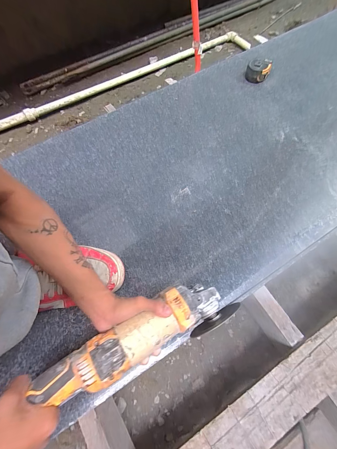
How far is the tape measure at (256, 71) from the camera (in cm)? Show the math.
Opposite edges: (245, 71), (270, 71)
Real span ≈ 7.9 cm
Apparent span = 270 − 245 = 25 px
Focal length ≈ 210 px
Distance = focal length × real span / apparent span = 210 × 7.9 / 25 = 66.4 cm
